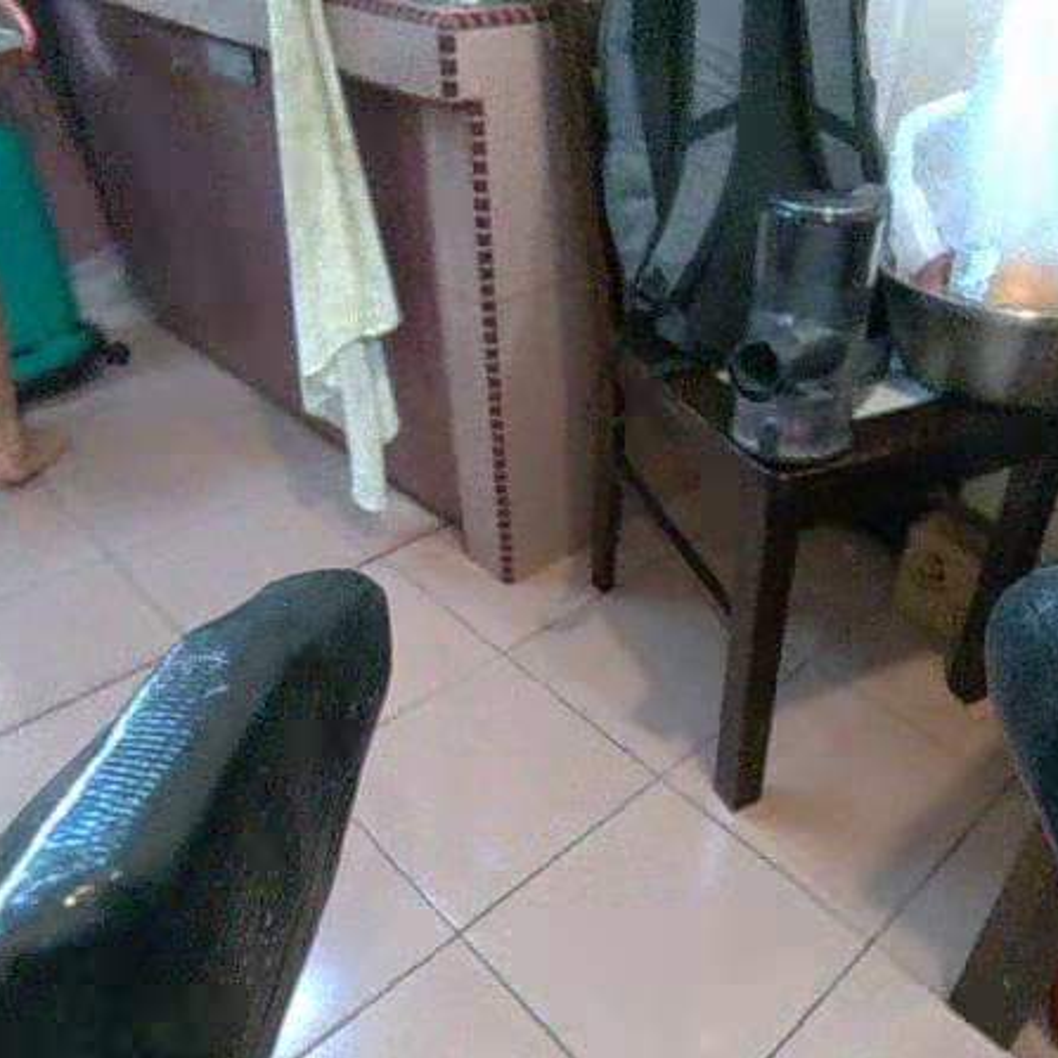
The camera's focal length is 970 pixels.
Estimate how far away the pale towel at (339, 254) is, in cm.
107.0
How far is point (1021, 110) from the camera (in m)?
0.80
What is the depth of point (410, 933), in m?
0.88
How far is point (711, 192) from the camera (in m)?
0.89
